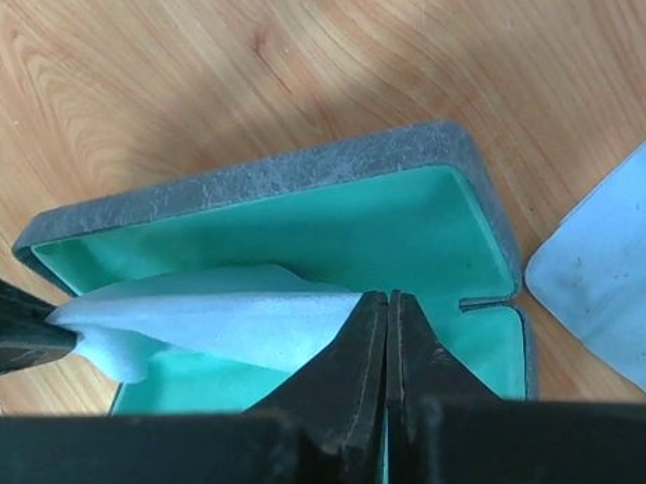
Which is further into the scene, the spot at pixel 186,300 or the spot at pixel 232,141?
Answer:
spot at pixel 232,141
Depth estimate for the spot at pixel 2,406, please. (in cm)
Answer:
32.1
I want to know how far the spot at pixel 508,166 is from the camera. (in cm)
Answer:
18.6
